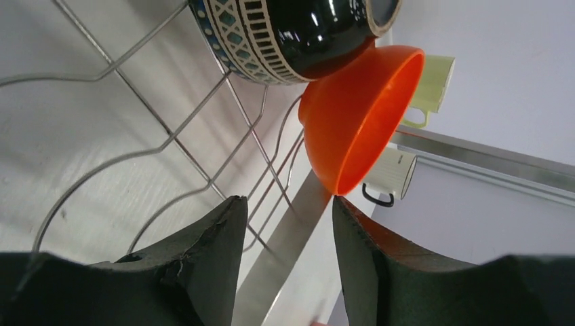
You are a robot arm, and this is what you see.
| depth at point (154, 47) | 16 centimeters |
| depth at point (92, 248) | 16 centimeters |
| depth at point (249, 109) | 24 centimeters |
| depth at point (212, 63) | 20 centimeters |
